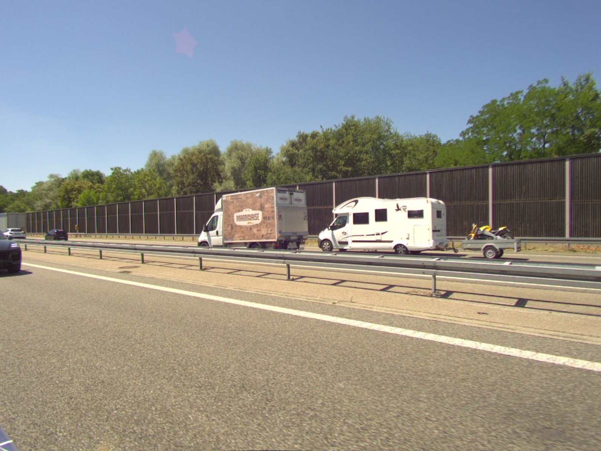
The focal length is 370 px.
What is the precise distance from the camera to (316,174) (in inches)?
1706

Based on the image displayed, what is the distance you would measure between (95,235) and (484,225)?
62637mm

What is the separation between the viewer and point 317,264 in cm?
950

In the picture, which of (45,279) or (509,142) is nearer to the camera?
(45,279)

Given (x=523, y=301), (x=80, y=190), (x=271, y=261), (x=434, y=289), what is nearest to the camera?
(x=523, y=301)

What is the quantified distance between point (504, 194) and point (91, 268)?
24237 millimetres

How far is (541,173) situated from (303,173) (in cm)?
2188

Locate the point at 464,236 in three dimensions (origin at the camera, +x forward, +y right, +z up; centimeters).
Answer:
(1701, 712, -48)

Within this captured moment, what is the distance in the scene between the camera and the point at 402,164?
52.5 m

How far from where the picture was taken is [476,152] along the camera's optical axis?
3314 cm

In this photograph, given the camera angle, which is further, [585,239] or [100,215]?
[100,215]

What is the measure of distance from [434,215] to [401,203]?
163cm

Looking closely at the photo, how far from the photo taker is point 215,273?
1206 centimetres

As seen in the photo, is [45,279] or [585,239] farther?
[585,239]

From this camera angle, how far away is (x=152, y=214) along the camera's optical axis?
50.6 metres

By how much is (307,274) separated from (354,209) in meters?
3.63

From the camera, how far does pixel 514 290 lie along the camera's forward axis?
28.2 ft

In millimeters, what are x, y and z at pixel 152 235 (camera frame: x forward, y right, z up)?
(50751, -20622, -1371)

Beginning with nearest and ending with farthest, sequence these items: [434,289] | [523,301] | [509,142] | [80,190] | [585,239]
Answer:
1. [523,301]
2. [434,289]
3. [585,239]
4. [509,142]
5. [80,190]

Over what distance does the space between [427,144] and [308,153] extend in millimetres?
22914

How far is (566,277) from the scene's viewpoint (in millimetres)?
6609

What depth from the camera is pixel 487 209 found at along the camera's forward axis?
16.5 meters

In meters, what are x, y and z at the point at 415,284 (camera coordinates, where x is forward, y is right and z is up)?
(9.60, 2.84, -1.43)
